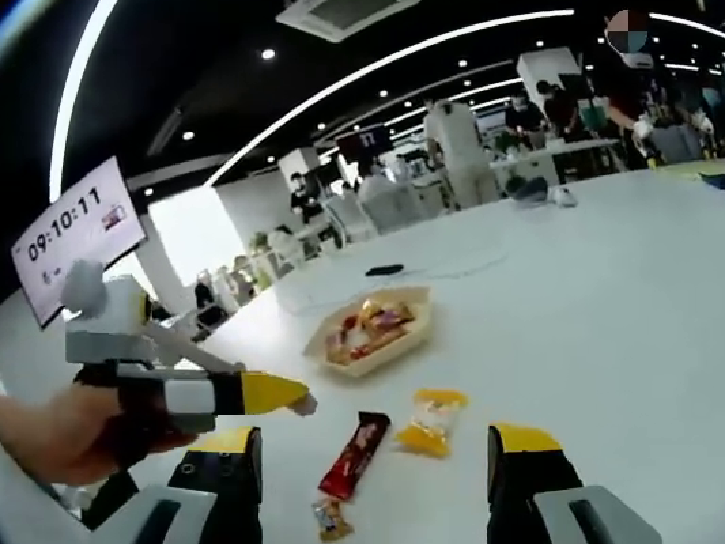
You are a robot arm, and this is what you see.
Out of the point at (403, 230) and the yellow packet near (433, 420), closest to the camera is the yellow packet near (433, 420).
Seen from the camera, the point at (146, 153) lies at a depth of 299 centimetres.
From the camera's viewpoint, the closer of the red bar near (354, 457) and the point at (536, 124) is the red bar near (354, 457).
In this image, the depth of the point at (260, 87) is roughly 316 centimetres.
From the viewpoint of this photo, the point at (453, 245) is 69 centimetres away.
